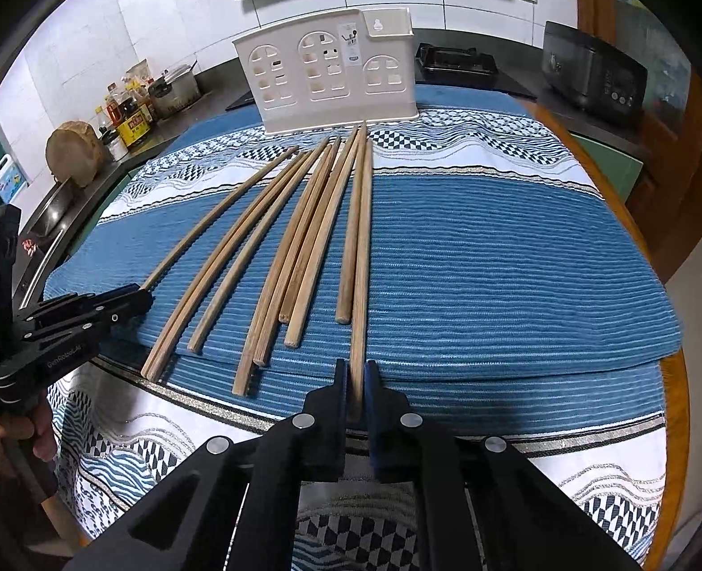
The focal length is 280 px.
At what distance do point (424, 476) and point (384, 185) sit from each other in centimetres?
19.4

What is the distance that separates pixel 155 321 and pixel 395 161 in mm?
231

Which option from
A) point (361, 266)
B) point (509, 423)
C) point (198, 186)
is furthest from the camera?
point (198, 186)

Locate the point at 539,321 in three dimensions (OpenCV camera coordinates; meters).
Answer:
(0.101, 0.018, 0.122)

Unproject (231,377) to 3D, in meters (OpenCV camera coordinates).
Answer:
(-0.066, 0.050, 0.137)

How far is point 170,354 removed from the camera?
0.145 m

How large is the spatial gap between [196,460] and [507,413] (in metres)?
0.125

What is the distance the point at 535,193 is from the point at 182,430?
0.297 m

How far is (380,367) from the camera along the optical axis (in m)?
0.126

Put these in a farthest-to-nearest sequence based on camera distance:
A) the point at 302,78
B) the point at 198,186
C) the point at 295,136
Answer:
the point at 295,136 → the point at 198,186 → the point at 302,78

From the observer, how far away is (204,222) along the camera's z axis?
8.23 inches

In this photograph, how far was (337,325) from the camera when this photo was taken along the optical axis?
142mm

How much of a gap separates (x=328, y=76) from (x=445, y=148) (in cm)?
14.8

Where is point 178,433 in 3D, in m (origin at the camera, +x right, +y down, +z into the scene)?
(-0.102, 0.085, 0.121)

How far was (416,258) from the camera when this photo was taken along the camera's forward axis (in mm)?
158

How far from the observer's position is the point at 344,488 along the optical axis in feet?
0.325

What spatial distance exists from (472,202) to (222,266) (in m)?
0.183

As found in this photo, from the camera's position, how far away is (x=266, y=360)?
0.133 meters

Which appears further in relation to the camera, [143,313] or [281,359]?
[143,313]

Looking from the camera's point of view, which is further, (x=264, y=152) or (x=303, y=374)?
(x=264, y=152)

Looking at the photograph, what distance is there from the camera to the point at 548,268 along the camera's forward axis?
0.455 ft

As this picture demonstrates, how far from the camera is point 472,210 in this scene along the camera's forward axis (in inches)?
6.86

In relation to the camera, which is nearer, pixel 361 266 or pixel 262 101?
pixel 361 266
